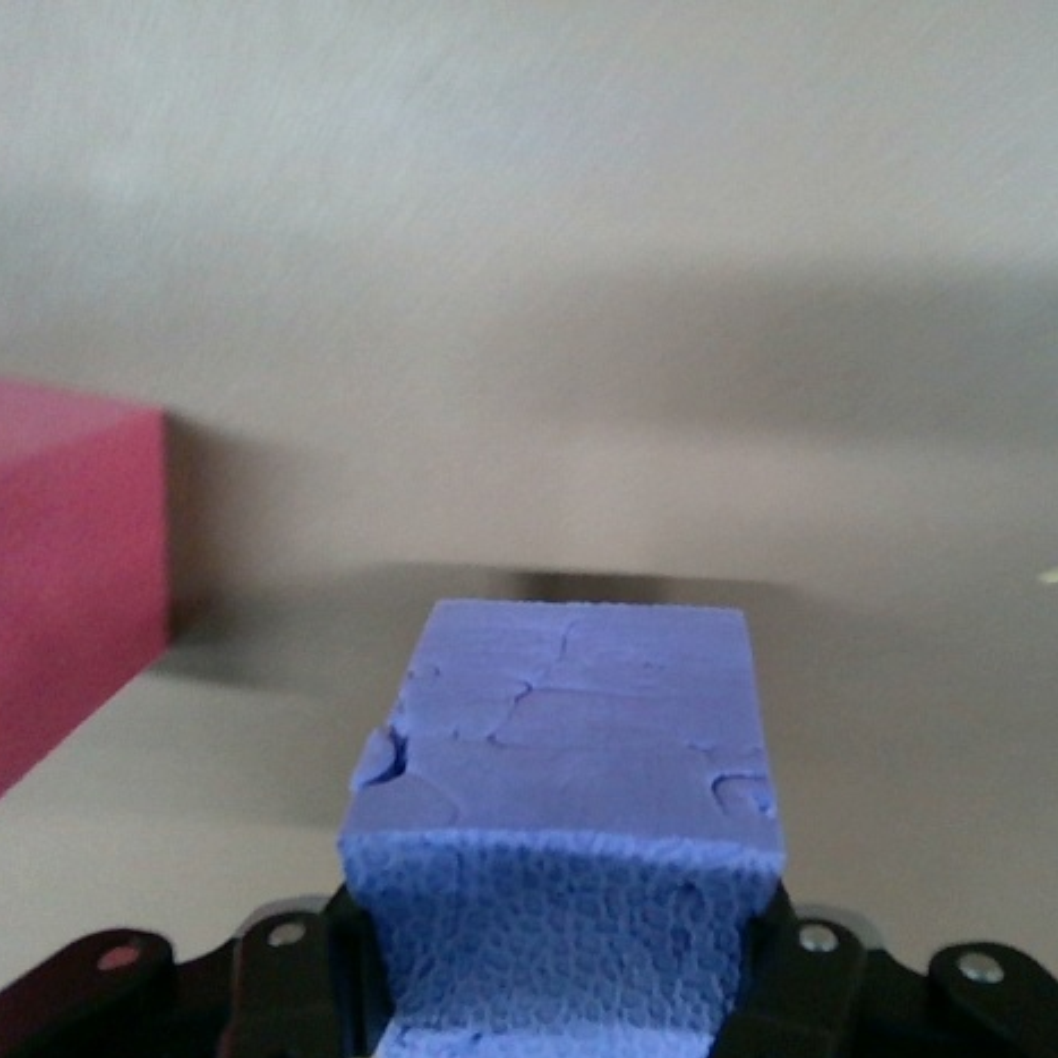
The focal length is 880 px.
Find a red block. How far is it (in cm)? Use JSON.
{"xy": [30, 488], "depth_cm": 14.8}
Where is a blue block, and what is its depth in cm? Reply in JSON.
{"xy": [565, 848], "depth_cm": 11.6}
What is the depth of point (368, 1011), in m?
0.127
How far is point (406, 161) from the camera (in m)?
0.167
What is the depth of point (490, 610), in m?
0.166
